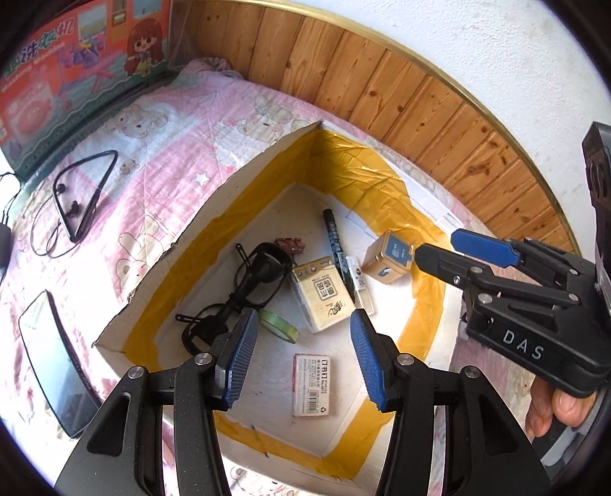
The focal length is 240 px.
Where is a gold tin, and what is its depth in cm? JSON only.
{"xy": [387, 257], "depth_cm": 27.0}
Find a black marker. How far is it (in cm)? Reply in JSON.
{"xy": [335, 244], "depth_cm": 30.1}
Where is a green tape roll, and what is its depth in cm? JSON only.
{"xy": [276, 324], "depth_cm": 20.6}
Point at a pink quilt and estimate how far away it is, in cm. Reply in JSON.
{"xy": [160, 145], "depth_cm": 30.2}
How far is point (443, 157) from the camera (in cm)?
43.3
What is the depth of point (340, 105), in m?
0.44
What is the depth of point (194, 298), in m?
0.22
